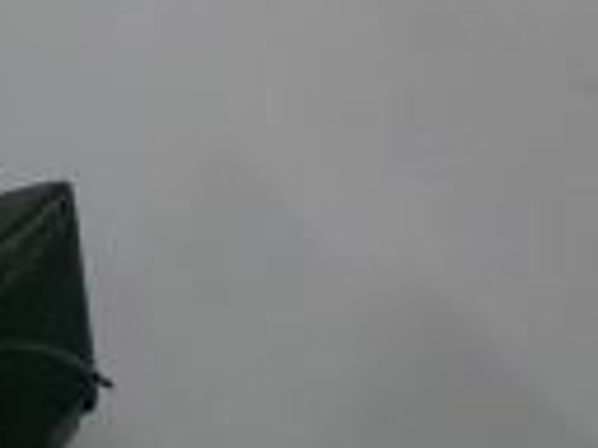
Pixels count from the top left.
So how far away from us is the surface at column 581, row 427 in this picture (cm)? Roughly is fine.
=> About 12 cm.
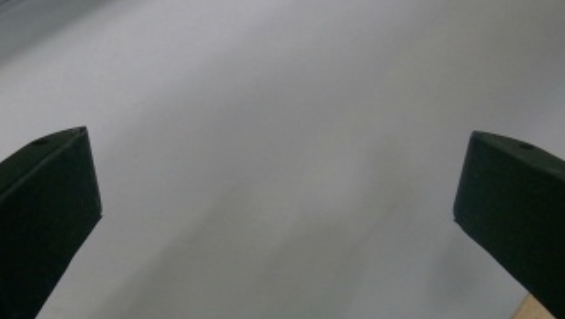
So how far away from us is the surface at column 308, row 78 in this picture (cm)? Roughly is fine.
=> About 16 cm.
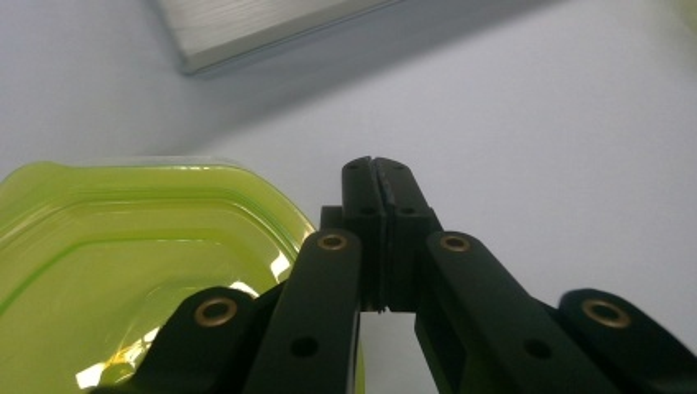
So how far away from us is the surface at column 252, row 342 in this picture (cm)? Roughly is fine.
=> About 6 cm.
